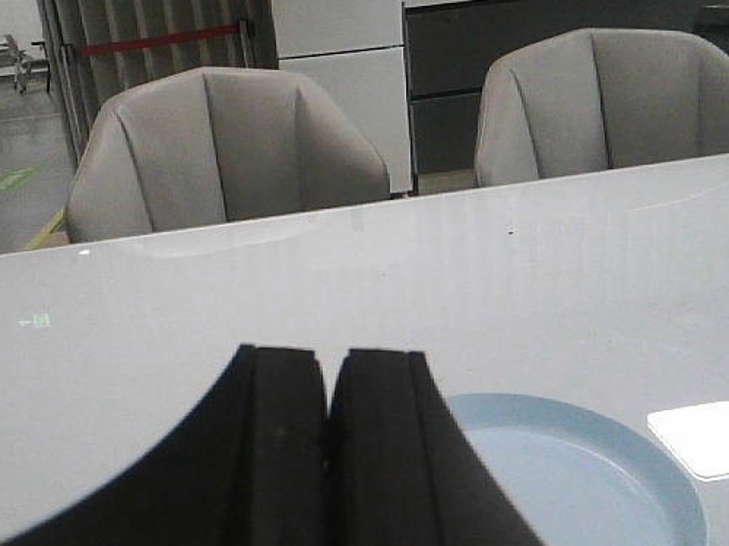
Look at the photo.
Does the plate seen at (609, 505) sit beyond the 20 cm mark from the camera? True or false?
Answer: True.
Now find how far the surface at (206, 159) is from the plate seen at (609, 505). [cm]
Answer: 91.3
How much distance separates the camera from the surface at (710, 282) in cm?
Answer: 61.4
Is the surface at (624, 497) nearer the camera than the surface at (361, 219) is? True or false?
Answer: True.
Depth-wise, how much farther is the surface at (263, 253) than the surface at (62, 381) in cm?
Answer: 22.5
Distance, the surface at (59, 457) to the surface at (361, 219) in cm?
Answer: 47.3
how far is it the surface at (710, 282) to the surface at (263, 253)
[cm]
Answer: 43.3
